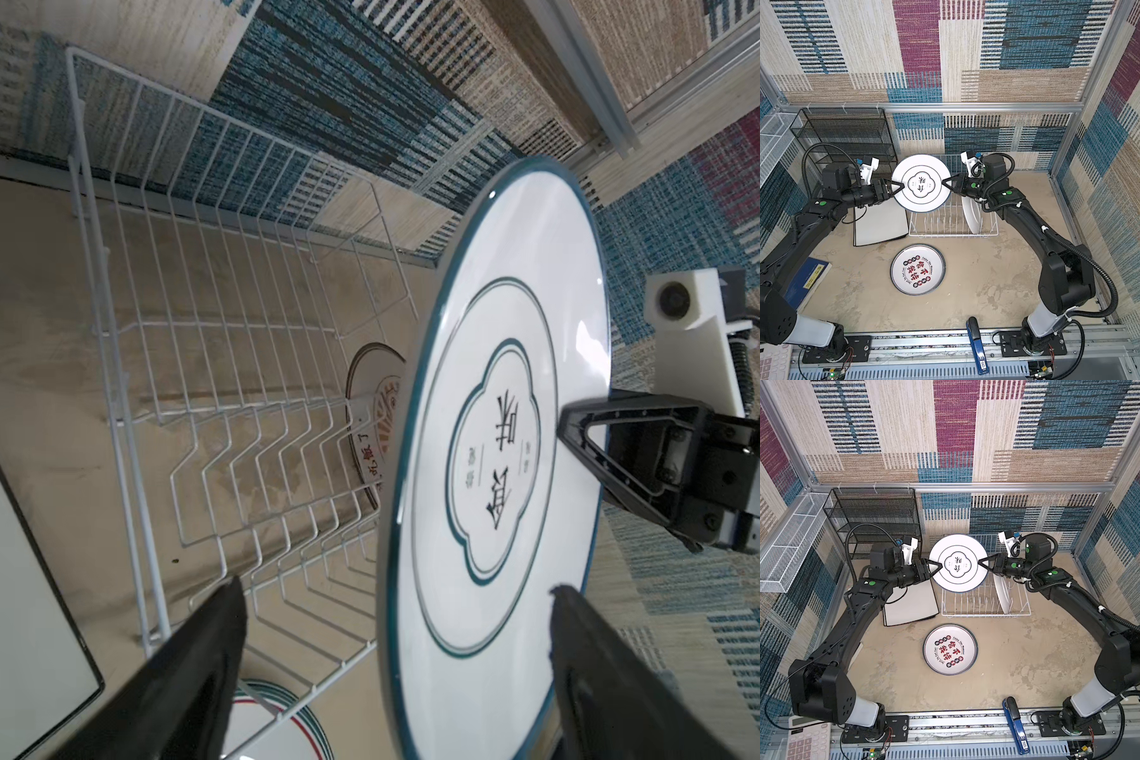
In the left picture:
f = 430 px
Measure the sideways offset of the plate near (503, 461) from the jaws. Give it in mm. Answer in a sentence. For the fingers to line up with the plate near (503, 461), the hand should shift 41 millimetres right.
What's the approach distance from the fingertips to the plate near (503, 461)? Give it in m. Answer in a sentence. Counting only the direction the gripper points, the plate near (503, 461) is ahead of the jaw tips by 0.065 metres.
